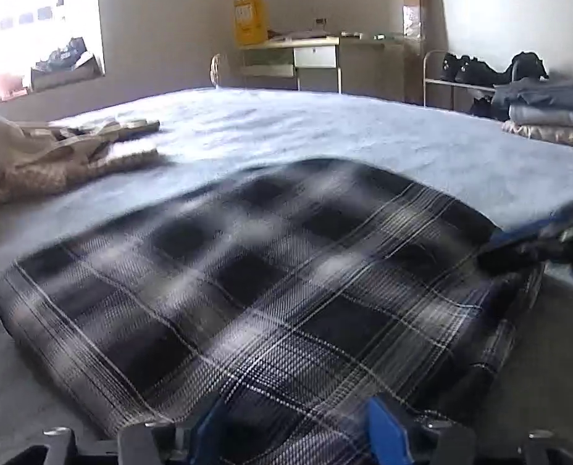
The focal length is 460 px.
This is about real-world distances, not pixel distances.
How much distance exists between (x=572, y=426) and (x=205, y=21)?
2536 millimetres

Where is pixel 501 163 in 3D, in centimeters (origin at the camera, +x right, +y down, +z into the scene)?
(25.6, -9.0, 51.1)

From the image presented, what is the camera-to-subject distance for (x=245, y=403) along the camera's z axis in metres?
0.15

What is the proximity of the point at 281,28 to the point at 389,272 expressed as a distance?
8.219 feet

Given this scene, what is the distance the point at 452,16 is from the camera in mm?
1809

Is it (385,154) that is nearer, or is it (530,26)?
(385,154)

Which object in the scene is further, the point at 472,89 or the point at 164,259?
the point at 472,89

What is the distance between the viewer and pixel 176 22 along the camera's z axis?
2235 millimetres

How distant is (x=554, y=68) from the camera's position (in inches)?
59.81

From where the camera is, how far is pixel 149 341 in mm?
193

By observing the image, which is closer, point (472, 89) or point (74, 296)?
point (74, 296)

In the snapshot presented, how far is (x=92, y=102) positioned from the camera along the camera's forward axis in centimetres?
216.6

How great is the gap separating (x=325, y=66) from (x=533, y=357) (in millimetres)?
1910

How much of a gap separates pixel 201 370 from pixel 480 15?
201.8cm

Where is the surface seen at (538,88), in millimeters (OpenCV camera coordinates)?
(436, -268, 697)

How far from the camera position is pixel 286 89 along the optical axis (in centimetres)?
217.3

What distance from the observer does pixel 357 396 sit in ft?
0.51

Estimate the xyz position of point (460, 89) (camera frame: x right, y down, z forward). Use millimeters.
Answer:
(719, -618, 1778)

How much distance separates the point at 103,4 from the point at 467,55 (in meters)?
1.76

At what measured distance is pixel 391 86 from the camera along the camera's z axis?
2.01m

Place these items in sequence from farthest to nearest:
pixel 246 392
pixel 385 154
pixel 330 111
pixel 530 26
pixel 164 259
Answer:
pixel 530 26
pixel 330 111
pixel 385 154
pixel 164 259
pixel 246 392

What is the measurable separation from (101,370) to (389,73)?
2.07m

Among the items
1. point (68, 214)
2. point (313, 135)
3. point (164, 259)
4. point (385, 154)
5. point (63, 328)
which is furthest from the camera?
point (313, 135)
